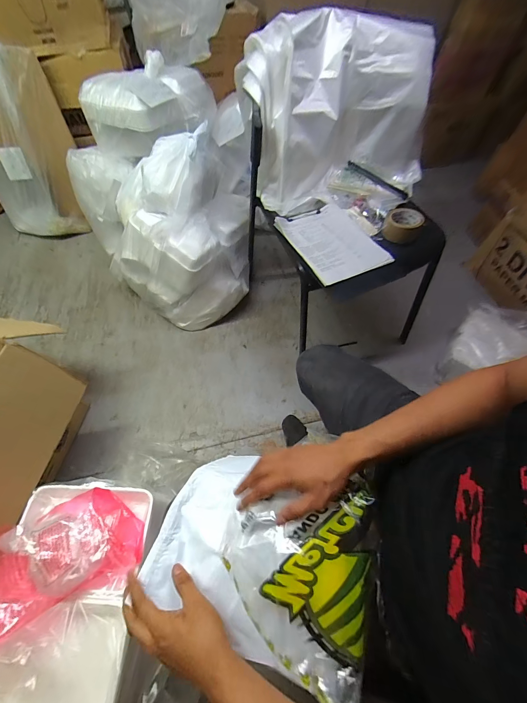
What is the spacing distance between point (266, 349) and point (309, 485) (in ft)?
2.61

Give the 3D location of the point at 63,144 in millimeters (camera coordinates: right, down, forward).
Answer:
(-909, -940, 1356)

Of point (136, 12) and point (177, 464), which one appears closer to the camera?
point (177, 464)

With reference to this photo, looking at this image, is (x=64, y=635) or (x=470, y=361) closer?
(x=64, y=635)

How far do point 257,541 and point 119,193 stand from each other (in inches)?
50.08

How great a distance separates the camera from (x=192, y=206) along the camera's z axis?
39.15 inches

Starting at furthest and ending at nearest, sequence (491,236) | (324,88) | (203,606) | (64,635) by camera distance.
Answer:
(491,236) > (324,88) > (64,635) > (203,606)

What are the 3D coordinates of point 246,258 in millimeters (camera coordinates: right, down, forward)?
(-70, -373, 1203)

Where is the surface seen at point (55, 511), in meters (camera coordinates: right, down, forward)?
(-0.429, 0.331, 0.615)

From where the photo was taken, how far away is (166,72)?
43.29 inches

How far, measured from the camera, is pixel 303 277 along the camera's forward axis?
0.82 meters

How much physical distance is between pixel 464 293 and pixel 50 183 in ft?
6.64

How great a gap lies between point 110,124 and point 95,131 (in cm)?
11.9

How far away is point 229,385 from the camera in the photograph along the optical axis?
1073 mm

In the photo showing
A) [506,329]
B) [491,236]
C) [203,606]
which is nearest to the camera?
[203,606]

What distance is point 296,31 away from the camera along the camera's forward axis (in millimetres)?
743

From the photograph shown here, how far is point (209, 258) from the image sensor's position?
1.05 meters

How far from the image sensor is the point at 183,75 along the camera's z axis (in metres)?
1.11

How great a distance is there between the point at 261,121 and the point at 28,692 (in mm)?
1278

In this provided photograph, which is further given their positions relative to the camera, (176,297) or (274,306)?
(274,306)

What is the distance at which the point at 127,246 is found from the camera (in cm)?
106.9

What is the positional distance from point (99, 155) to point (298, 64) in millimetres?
835

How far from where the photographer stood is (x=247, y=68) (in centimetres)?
77.6
